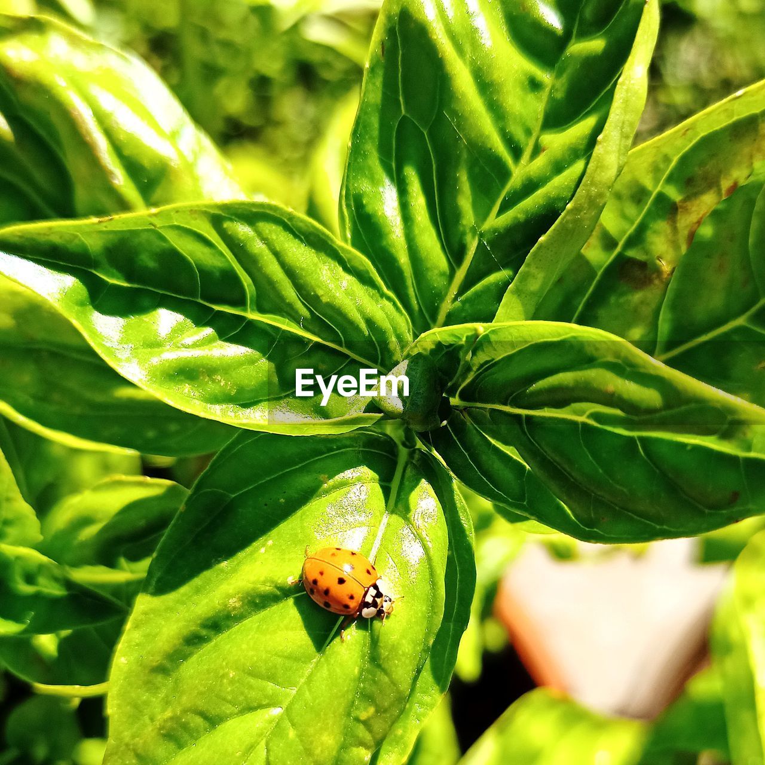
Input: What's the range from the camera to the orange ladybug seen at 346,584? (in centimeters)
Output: 7.8 centimeters
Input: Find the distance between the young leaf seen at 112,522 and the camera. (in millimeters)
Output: 96 millimeters
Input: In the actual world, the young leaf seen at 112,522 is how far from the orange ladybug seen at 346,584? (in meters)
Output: 0.028 meters
